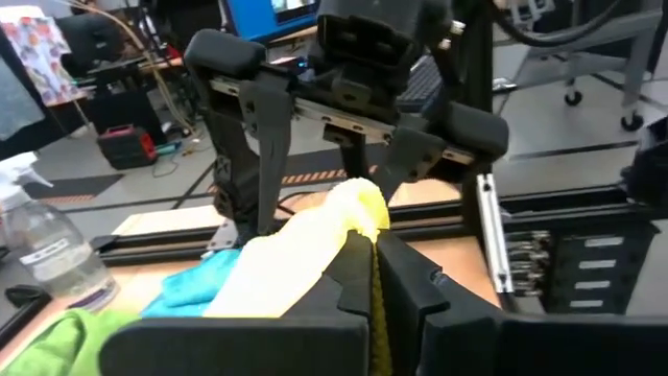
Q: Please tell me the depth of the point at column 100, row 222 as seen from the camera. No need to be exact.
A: 2.65 metres
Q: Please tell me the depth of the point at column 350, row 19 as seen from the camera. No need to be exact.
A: 0.16 metres
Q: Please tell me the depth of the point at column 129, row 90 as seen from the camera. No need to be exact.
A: 3.61 metres
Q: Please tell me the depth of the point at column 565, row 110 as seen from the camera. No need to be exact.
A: 2.65 metres
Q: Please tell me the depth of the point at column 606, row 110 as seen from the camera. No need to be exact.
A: 2.50 metres
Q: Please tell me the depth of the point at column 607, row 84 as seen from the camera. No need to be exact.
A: 2.87 metres
